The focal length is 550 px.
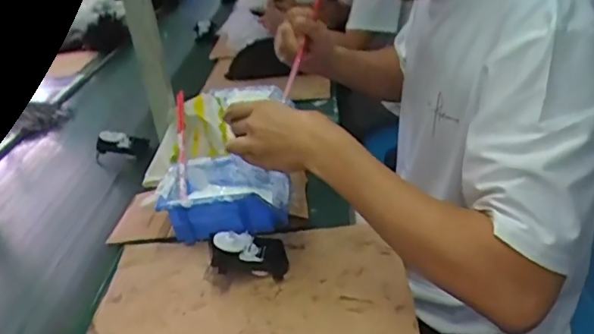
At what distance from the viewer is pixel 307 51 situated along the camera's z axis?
0.900 meters

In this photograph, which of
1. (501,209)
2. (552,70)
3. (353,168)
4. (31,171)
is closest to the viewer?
(552,70)

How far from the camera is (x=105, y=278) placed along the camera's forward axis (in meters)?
0.792

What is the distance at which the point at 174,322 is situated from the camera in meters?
0.682

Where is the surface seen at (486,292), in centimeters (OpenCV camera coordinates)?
(18.0, 11.9, 52.0)

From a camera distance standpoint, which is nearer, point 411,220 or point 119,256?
point 411,220

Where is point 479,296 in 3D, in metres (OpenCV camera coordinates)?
(0.176, 0.124, 0.528)

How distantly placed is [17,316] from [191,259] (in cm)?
26.9

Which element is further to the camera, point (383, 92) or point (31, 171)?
point (31, 171)

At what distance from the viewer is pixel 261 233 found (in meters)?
0.828

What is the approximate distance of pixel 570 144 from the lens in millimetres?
523

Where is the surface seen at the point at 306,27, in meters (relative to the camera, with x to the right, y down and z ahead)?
(0.015, -0.219, 0.864)

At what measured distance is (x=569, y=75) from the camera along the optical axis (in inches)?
18.68

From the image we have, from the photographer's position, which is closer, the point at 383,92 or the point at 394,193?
the point at 394,193

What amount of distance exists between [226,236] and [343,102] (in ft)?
2.568

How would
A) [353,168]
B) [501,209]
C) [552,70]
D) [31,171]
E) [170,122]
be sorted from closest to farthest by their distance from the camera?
1. [552,70]
2. [501,209]
3. [353,168]
4. [170,122]
5. [31,171]

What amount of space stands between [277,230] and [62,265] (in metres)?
0.384

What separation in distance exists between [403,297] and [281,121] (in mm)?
260

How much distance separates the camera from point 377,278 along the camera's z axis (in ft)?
2.324

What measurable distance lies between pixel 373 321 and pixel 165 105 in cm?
64.9

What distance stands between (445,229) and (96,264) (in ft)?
1.838

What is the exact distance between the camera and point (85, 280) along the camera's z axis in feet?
2.701

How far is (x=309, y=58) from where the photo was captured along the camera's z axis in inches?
36.70
